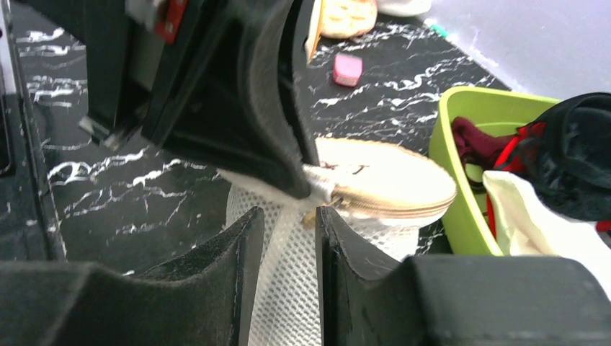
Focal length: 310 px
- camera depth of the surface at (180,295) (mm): 52
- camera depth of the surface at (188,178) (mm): 335
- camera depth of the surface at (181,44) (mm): 75
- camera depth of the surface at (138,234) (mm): 289
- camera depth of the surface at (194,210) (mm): 313
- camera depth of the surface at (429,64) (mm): 567
